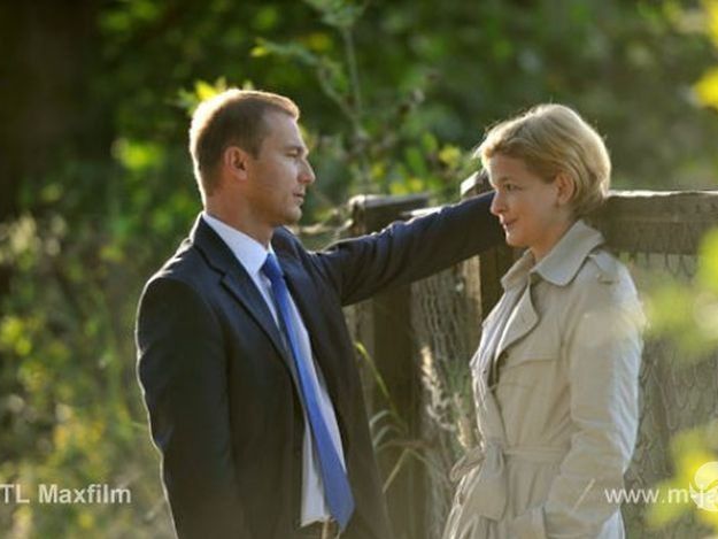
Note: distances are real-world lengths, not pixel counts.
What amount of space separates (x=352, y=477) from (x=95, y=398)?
10739mm

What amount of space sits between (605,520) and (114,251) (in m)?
14.4

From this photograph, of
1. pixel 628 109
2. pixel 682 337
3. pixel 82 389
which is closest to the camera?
pixel 682 337

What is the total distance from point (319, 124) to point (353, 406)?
19.0m

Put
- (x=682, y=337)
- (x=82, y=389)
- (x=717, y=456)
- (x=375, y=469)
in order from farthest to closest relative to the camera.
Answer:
(x=82, y=389)
(x=375, y=469)
(x=717, y=456)
(x=682, y=337)

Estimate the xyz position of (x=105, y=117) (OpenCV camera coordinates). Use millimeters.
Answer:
(-2028, -1211, 32210)

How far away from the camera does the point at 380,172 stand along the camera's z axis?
1483 centimetres

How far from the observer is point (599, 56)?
29.2 m

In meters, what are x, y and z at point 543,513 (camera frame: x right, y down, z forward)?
(0.35, 0.46, 7.56)

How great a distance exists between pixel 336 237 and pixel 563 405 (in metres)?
5.13

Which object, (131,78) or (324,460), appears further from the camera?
(131,78)

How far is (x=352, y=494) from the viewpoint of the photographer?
8993mm

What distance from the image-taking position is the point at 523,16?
29833 mm

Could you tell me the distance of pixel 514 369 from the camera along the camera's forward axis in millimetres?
7779

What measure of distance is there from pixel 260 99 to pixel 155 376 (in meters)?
0.76

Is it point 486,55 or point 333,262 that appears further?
point 486,55

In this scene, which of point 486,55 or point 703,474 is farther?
point 486,55

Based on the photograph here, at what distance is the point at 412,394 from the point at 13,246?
12.9 m

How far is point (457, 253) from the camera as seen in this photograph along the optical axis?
940cm

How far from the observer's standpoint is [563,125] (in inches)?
303

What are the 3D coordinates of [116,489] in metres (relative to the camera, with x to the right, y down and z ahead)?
(-1.00, 0.91, 16.64)

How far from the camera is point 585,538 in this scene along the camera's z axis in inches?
297

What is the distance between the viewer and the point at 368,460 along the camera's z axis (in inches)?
358
